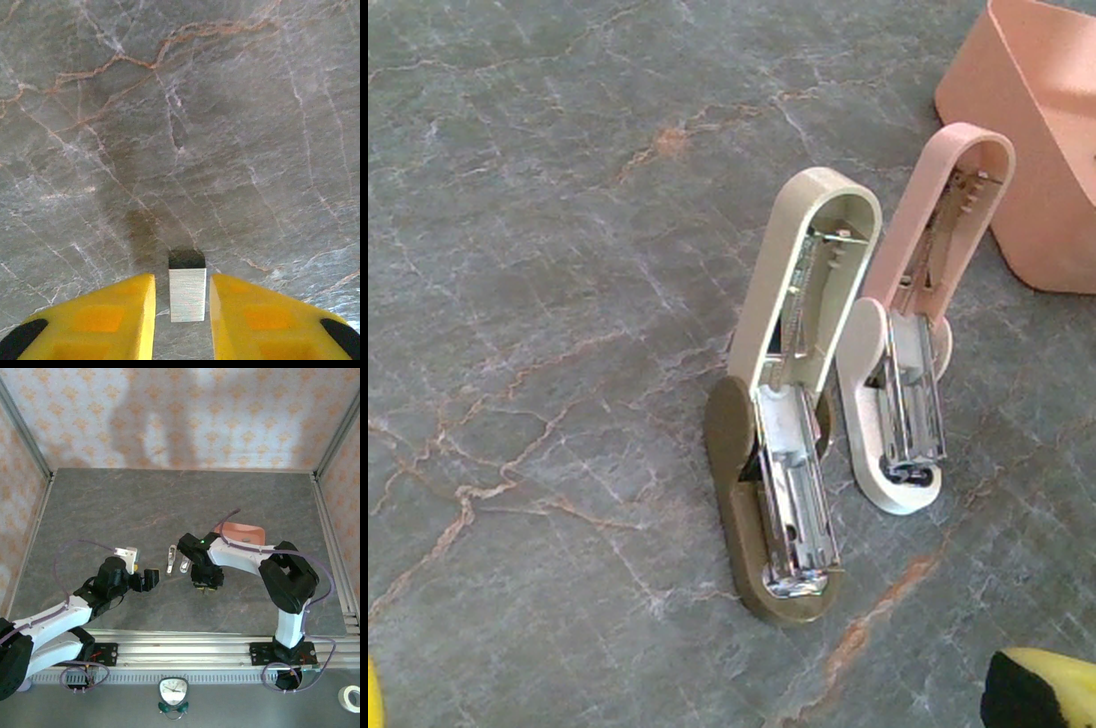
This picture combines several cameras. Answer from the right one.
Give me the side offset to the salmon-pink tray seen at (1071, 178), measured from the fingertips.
Right by 14.1 cm.
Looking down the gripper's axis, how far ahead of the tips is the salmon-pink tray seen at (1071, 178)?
19.8 cm.
